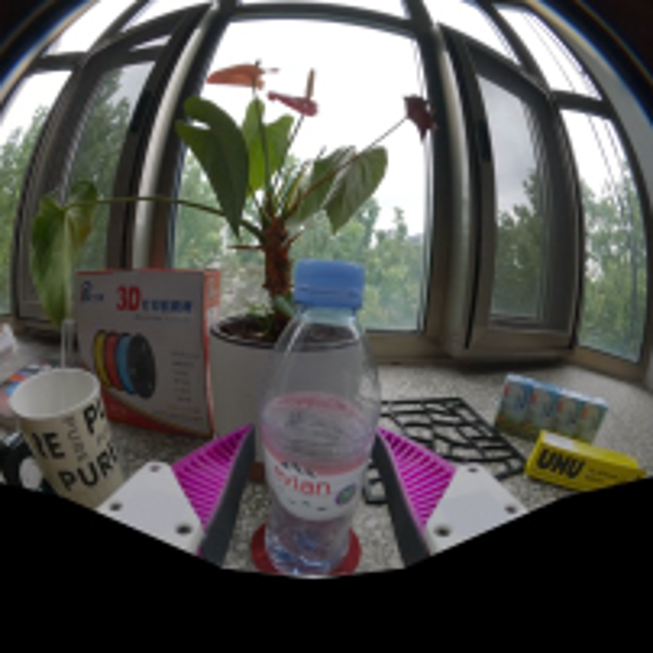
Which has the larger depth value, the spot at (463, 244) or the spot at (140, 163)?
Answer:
It's the spot at (463, 244).
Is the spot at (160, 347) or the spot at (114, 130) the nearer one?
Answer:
The spot at (160, 347) is closer.
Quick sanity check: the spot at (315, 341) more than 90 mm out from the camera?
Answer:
yes
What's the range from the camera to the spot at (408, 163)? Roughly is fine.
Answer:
The spot at (408, 163) sits about 612 mm away.
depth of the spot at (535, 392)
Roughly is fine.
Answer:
Somewhere near 324 mm.
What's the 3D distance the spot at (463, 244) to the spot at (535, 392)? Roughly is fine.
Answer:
About 385 mm, straight-line.
